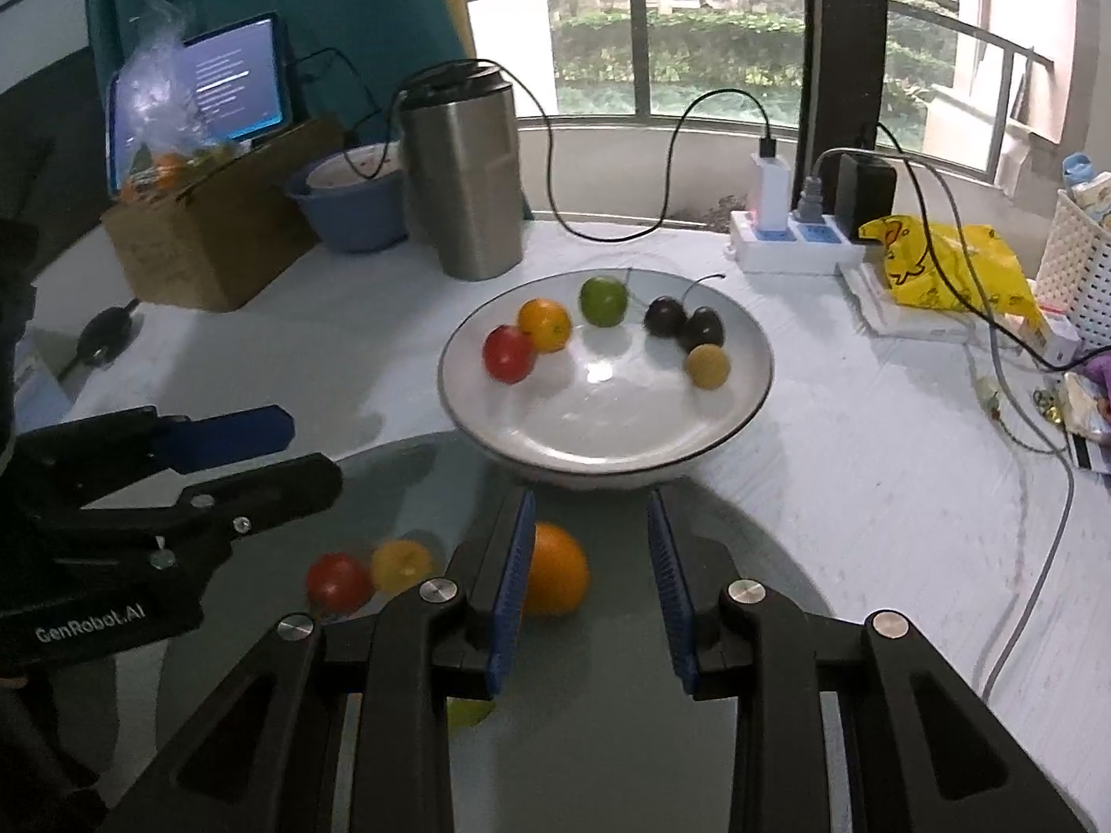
The white plate at x=607, y=410 stays where it is. Does the tan round fruit at x=398, y=563 need to be moved left or right to reach it?
[A] right [B] left
A

Is the green fruit at x=603, y=297 too wide to fit between gripper fingers that open to 5.9 cm?
[A] Yes [B] No
B

Pretend the robot grabs the green fruit at x=603, y=297 and brings it to the tan round fruit at x=398, y=563. Does the gripper carry it left or right in the frame?
[A] right [B] left
B

When the tan round fruit at x=398, y=563 is moved to the green fruit at x=603, y=297, is the motion up or down in the image?
[A] up [B] down
A

relative to the tan round fruit at x=398, y=563, is the white plate at x=607, y=410 down or up in the photo
[A] down [B] up
B

